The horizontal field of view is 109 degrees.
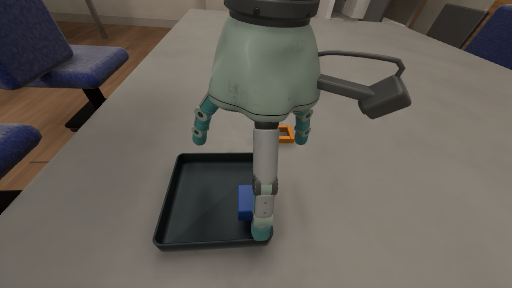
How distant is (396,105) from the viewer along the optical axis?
117mm

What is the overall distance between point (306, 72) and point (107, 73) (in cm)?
139.2

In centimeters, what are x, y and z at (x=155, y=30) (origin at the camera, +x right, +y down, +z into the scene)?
(-177.8, -200.8, 324.8)

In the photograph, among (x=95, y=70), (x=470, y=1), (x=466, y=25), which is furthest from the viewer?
(x=470, y=1)

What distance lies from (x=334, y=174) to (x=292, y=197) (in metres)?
0.096

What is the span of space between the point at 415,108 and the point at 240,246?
1.939ft

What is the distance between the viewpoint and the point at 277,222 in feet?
0.852

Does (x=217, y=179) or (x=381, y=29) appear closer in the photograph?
(x=217, y=179)

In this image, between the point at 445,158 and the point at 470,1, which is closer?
the point at 445,158

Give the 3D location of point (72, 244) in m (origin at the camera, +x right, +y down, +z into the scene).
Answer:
(-0.222, 0.122, 0.223)

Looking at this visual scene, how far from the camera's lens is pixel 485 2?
6.573 ft

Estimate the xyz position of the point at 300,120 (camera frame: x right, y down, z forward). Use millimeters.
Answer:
(55, -29, 225)

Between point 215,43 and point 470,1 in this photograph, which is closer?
point 215,43

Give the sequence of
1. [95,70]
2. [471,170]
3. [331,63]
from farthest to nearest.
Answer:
[95,70] → [331,63] → [471,170]

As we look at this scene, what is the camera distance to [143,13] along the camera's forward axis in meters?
3.268

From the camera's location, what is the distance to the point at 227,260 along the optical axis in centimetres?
22.3

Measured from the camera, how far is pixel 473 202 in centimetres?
30.7

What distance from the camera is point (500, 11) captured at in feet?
4.481

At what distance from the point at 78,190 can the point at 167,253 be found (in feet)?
0.573

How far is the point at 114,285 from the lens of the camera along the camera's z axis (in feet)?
0.651

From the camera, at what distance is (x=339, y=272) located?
0.729 ft

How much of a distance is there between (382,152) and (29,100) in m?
2.568

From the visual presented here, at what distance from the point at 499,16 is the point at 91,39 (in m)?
4.501
